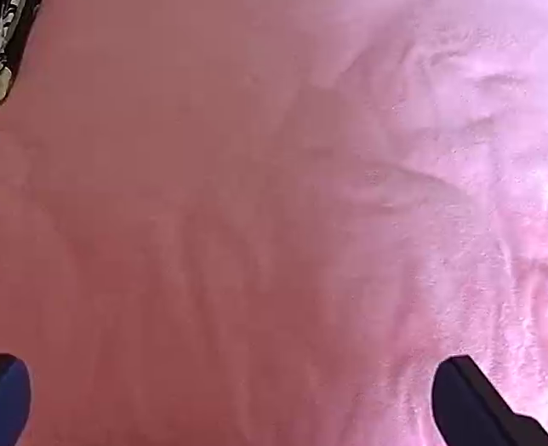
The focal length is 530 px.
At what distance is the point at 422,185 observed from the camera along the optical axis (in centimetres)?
52.6

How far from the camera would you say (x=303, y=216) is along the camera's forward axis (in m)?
0.526

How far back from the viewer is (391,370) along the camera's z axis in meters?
0.447

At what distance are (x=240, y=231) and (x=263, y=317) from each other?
0.308ft

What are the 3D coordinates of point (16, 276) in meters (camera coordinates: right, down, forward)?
(-0.286, 0.061, 0.531)

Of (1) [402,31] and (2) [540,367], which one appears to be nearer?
(2) [540,367]

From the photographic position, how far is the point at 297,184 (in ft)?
1.788

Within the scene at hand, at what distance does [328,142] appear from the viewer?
566 millimetres

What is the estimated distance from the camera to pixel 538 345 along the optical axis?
435mm

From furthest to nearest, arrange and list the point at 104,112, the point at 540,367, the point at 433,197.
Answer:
the point at 104,112
the point at 433,197
the point at 540,367

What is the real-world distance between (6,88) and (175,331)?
18.44 inches

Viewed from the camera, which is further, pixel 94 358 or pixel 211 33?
pixel 211 33

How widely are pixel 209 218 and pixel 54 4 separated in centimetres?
54.2

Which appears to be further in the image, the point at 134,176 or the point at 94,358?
the point at 134,176

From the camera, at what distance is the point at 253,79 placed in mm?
626

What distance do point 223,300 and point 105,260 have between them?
0.455 feet

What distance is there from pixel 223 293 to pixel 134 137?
233 millimetres

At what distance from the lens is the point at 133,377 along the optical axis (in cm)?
46.6

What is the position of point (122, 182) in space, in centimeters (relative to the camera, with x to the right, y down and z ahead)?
(-17.2, -4.6, 57.3)

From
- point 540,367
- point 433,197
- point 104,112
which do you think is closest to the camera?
point 540,367

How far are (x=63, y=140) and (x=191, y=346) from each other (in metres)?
0.324

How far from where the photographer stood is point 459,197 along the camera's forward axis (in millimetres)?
513

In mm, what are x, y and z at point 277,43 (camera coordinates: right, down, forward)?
(7, -232, 651)
